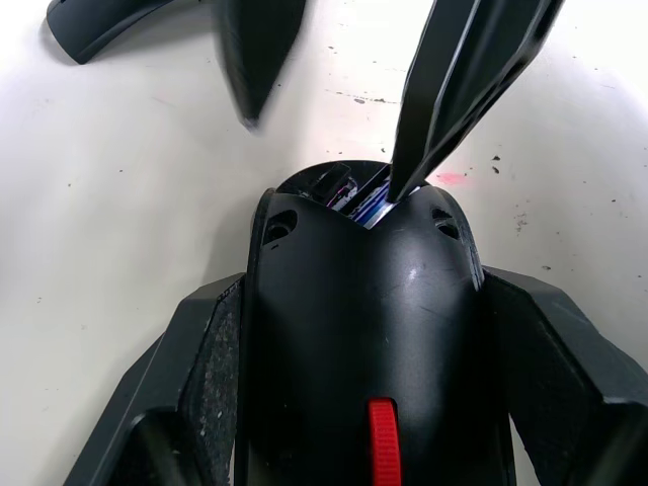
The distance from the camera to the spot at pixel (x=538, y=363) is 2.7 inches.
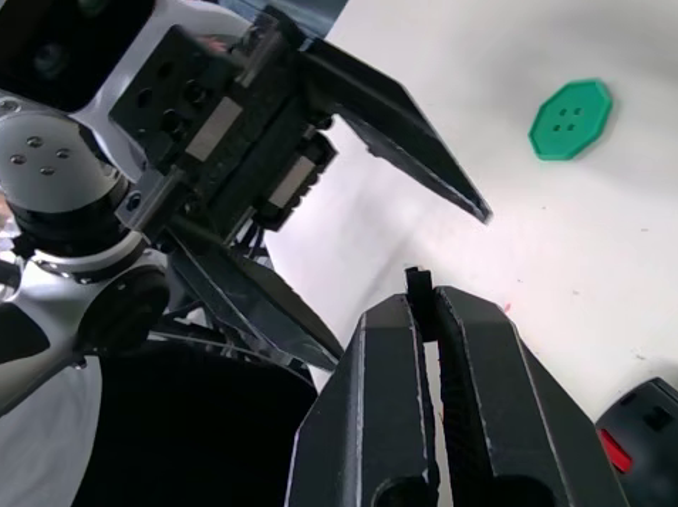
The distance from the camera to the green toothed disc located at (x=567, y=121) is 11.1 inches.
